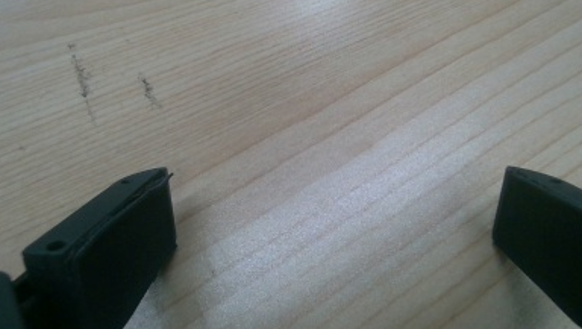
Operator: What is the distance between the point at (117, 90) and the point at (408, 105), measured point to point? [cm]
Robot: approximately 10.7 centimeters
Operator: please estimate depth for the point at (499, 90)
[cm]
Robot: approximately 11.8 centimeters
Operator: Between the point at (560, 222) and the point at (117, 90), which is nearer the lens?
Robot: the point at (560, 222)
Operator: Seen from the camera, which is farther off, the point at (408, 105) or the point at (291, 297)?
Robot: the point at (408, 105)
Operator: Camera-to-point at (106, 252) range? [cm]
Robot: approximately 6.2 centimeters
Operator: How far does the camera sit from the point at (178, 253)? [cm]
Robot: approximately 9.6 centimeters
